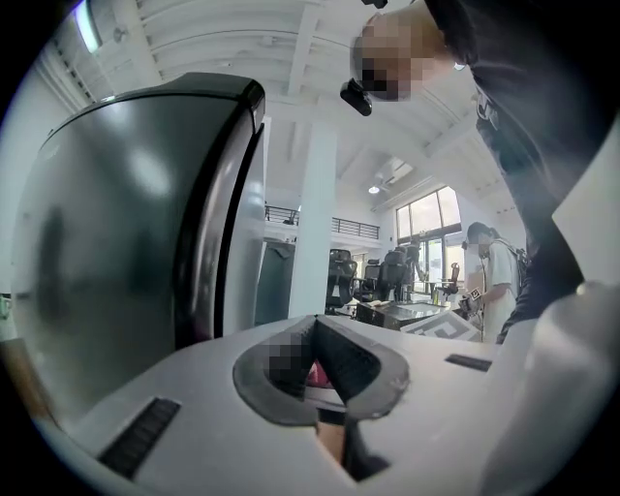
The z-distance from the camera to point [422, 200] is 533 cm.
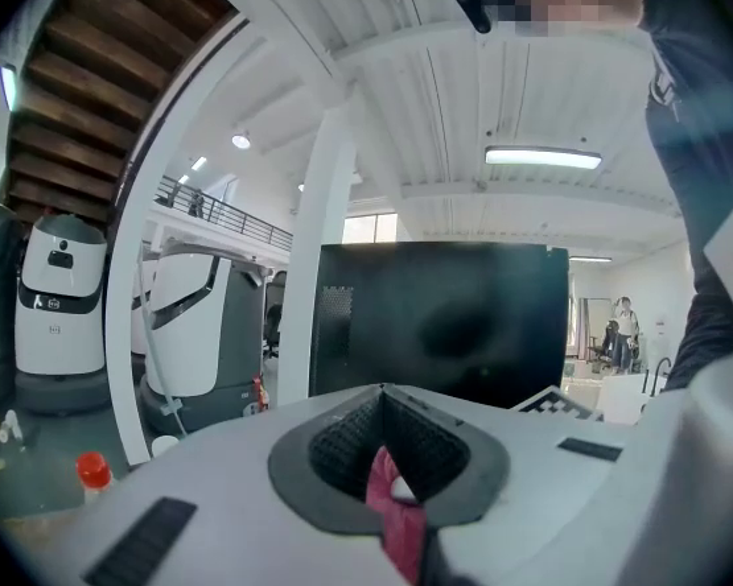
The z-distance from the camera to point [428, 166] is 220 cm.
